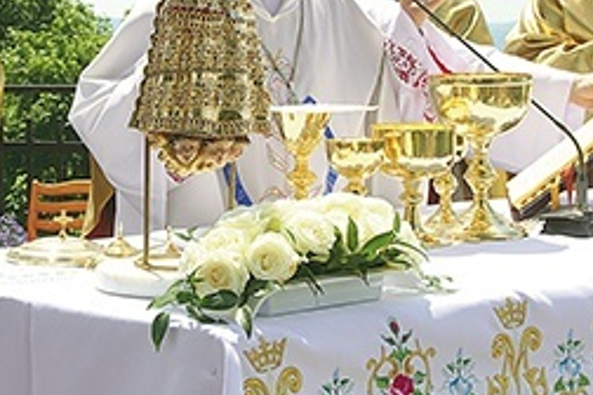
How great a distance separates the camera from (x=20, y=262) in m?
3.42

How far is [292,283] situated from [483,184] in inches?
42.2

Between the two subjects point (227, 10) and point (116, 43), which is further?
point (116, 43)

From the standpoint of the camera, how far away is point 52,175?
34.5 feet

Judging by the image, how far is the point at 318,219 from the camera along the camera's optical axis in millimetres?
3042

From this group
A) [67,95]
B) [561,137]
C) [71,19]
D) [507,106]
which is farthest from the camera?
[71,19]

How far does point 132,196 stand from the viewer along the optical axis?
4307 millimetres

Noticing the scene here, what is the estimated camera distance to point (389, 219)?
3146 millimetres

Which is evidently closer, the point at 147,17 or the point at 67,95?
the point at 147,17

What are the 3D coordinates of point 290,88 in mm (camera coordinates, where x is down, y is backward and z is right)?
(-286, -4533, -15)

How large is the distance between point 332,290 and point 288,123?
55 centimetres

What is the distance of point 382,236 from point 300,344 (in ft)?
1.02

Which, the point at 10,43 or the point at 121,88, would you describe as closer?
the point at 121,88

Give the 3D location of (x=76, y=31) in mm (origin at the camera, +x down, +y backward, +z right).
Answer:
(-1713, -17779, -2270)

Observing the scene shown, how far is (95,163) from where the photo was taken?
14.5 ft

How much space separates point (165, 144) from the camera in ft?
10.4

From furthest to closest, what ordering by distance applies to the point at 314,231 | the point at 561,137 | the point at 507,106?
the point at 561,137
the point at 507,106
the point at 314,231

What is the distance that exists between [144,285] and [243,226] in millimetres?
210

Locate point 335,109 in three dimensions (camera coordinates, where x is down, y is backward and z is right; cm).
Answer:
(-18, -355, 8)

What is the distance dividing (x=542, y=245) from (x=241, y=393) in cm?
128

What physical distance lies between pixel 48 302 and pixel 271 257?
44cm

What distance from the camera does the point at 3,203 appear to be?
9871 mm

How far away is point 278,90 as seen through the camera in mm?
4500
